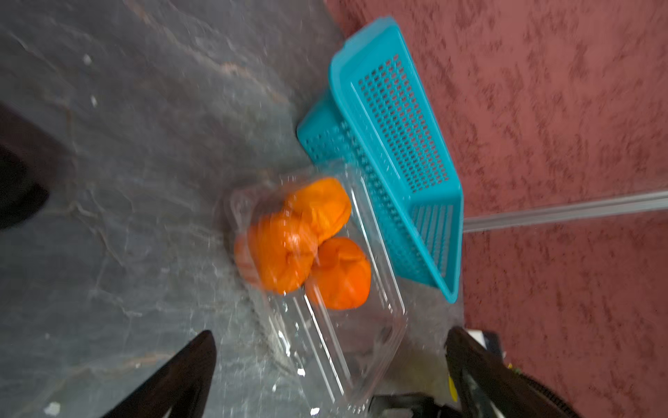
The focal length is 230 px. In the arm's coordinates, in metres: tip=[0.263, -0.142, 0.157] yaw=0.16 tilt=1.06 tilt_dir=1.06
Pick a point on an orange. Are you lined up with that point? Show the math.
Orange: pixel (342, 267)
Where the gripper would land if lowered vertically: (195, 309)
Error right in the picture ≈ 0.111 m
Error up in the picture ≈ 0.033 m
Picture right, in the arm's axes = (cos(yaw), sin(yaw)) = (cos(0.16), sin(0.16)) = (0.987, 0.159)
Picture up, in the arm's axes = (-sin(yaw), cos(yaw)) = (-0.159, 0.987)
Move = error right × picture right + error up × picture up = 0.111 × (0.987, 0.159) + 0.033 × (-0.159, 0.987) = (0.104, 0.050) m
New position = tip + move = (0.263, -0.142) + (0.104, 0.050) = (0.367, -0.092) m
Length of the move = √(0.104² + 0.050²) = 0.115 m
Lined up (within 0.02 m)? 0.115 ≥ 0.02, so no
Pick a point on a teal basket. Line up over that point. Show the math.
Teal basket: pixel (370, 124)
Where the gripper would land if lowered vertically: (195, 309)
Error right in the picture ≈ 0.265 m
Error up in the picture ≈ 0.292 m
Picture right, in the arm's axes = (cos(yaw), sin(yaw)) = (cos(0.16), sin(0.16)) = (0.987, 0.159)
Picture up, in the arm's axes = (-sin(yaw), cos(yaw)) = (-0.159, 0.987)
Move = error right × picture right + error up × picture up = 0.265 × (0.987, 0.159) + 0.292 × (-0.159, 0.987) = (0.215, 0.330) m
New position = tip + move = (0.263, -0.142) + (0.215, 0.330) = (0.478, 0.188) m
Length of the move = √(0.215² + 0.330²) = 0.394 m
Lined up to begin with (within 0.02 m)? 0.394 ≥ 0.02, so no
